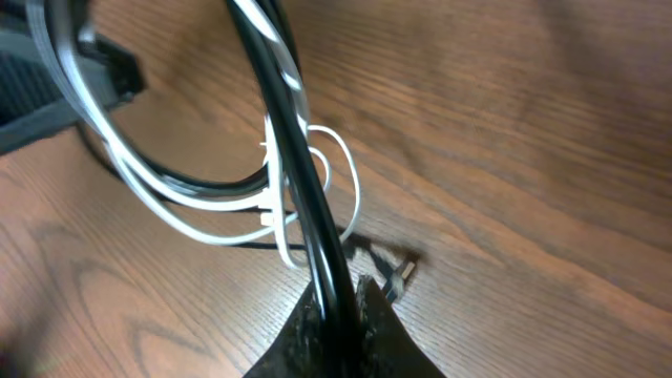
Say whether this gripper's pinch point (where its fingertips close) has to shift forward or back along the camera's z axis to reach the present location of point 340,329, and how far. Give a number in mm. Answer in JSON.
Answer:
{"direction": "back", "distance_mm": 20}

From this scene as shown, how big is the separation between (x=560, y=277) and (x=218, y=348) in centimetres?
26.6

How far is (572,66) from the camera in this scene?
8.30 inches

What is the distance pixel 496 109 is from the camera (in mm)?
226

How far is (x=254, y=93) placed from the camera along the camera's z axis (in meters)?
0.306

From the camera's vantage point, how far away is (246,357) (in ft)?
0.923

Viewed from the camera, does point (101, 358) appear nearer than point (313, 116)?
No

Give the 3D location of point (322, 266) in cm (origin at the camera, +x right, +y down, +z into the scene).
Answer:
(-0.2, 1.8, 7.7)

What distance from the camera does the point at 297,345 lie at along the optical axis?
0.202 ft

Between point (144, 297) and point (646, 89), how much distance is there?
0.426 meters

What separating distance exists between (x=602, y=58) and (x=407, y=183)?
139 millimetres

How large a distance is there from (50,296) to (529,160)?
0.510 meters

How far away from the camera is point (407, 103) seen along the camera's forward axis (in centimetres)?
25.0

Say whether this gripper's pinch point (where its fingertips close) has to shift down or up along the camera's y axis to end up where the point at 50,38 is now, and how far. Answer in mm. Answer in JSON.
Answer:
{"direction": "up", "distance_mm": 84}

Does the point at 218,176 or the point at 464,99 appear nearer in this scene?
the point at 464,99

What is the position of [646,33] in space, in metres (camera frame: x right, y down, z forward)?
(0.183, -0.090, 0.198)

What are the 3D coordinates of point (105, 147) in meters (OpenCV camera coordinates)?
(-0.258, -0.045, 0.383)

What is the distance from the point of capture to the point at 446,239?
229mm

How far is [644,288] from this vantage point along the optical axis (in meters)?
0.186

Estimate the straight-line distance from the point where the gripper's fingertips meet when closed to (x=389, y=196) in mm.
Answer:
161

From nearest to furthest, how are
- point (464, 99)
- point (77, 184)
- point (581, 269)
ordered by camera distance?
point (581, 269) < point (464, 99) < point (77, 184)

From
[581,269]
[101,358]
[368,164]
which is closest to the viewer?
[581,269]

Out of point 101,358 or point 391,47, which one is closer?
point 391,47

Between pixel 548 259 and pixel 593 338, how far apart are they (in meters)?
0.048

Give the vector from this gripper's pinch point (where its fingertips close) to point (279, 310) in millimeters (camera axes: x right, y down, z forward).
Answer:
(-42, 64, 179)

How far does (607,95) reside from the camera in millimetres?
202

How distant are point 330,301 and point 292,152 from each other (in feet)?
0.116
